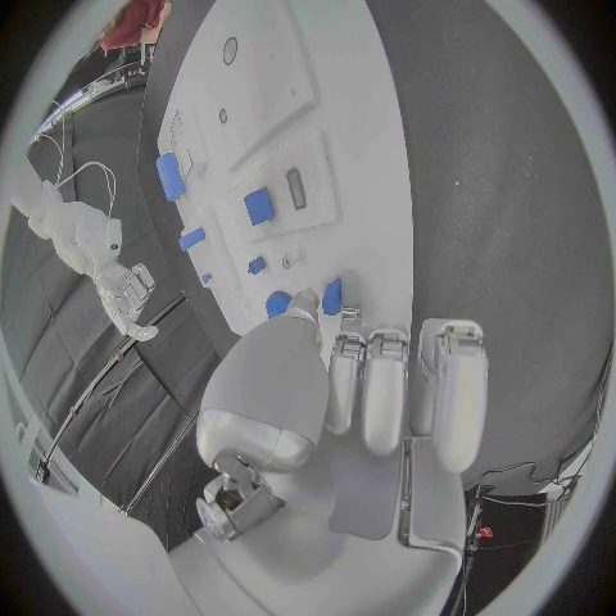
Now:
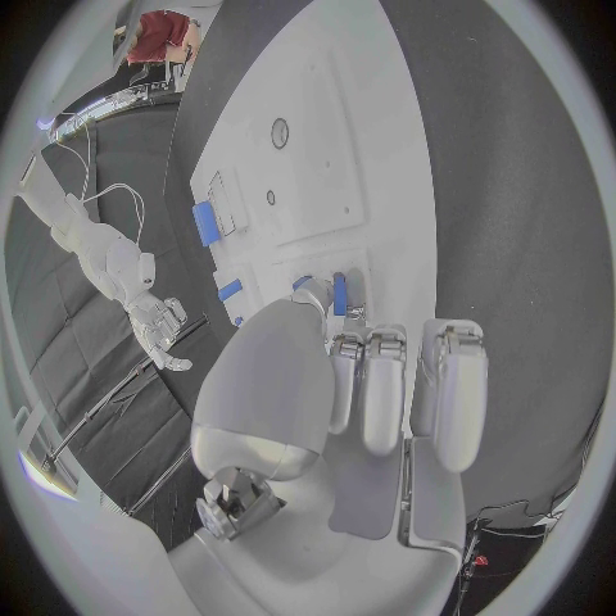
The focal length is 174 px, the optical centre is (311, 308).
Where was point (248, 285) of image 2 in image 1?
[211, 231]
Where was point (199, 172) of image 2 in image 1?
[164, 128]
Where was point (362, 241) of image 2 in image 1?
[316, 128]
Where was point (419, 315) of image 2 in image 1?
[394, 203]
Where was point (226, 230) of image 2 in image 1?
[185, 170]
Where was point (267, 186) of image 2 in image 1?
[219, 106]
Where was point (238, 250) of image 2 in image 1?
[200, 195]
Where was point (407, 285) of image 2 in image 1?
[374, 165]
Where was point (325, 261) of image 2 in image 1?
[277, 161]
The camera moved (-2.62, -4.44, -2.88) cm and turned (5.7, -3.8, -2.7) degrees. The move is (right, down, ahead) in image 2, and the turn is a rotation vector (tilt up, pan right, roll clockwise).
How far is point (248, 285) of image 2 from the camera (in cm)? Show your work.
Match in image 1: (211, 231)
Lens distortion: too large to triangulate
Depth by eye ≈ 25.2 cm
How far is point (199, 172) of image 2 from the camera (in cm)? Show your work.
Match in image 1: (164, 128)
Lens distortion: too large to triangulate
Depth by eye ≈ 25.1 cm
